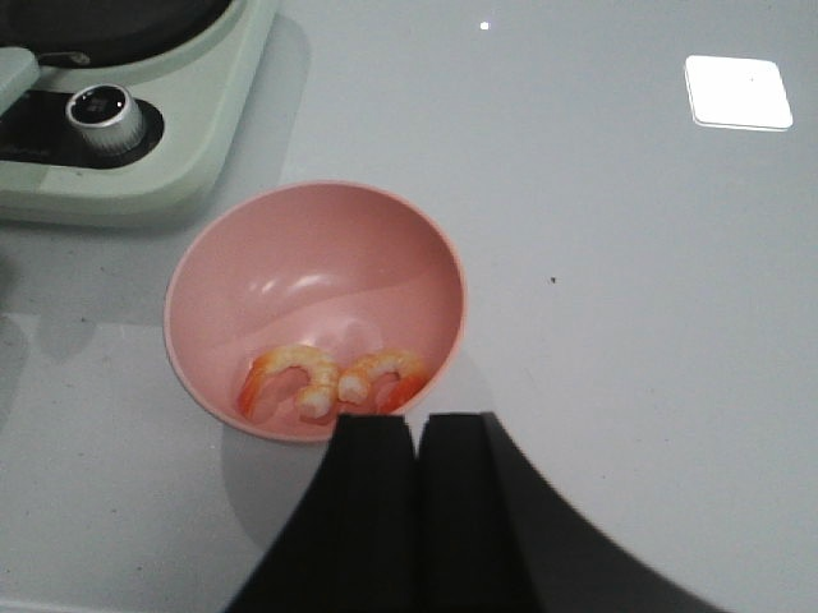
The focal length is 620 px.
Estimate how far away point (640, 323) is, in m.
0.338
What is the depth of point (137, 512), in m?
0.285
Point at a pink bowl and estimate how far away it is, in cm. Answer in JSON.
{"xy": [336, 267], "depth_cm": 33.9}
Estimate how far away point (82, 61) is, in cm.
34.8
